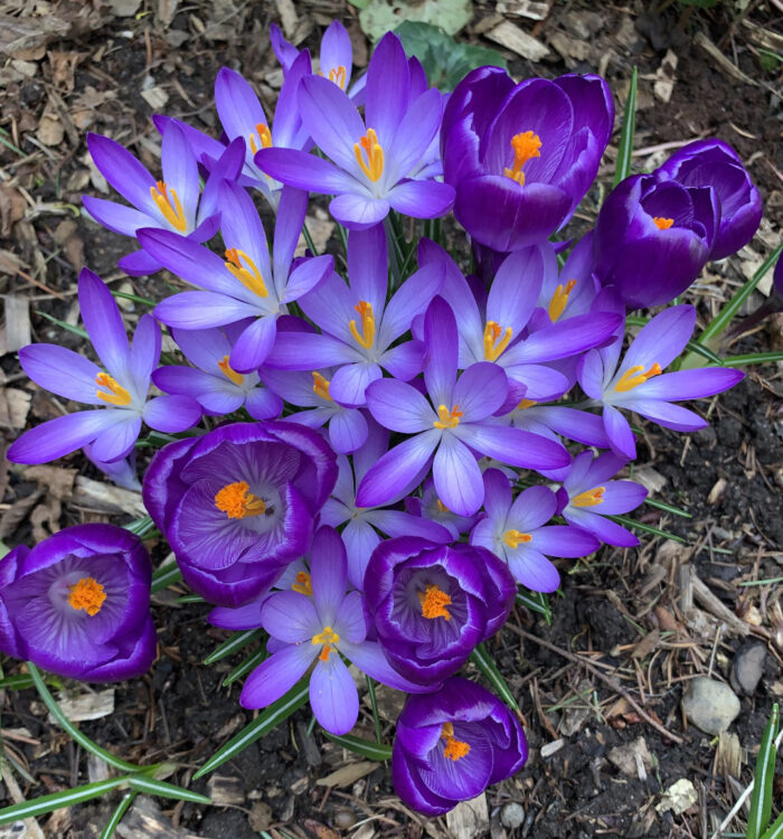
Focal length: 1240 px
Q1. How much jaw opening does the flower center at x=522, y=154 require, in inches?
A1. 0.3 in.

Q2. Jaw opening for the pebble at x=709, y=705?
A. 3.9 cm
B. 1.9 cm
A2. B

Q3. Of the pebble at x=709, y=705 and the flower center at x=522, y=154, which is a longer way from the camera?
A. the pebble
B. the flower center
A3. A

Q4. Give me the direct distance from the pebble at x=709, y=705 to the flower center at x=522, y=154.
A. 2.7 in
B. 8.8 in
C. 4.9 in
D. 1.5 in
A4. B

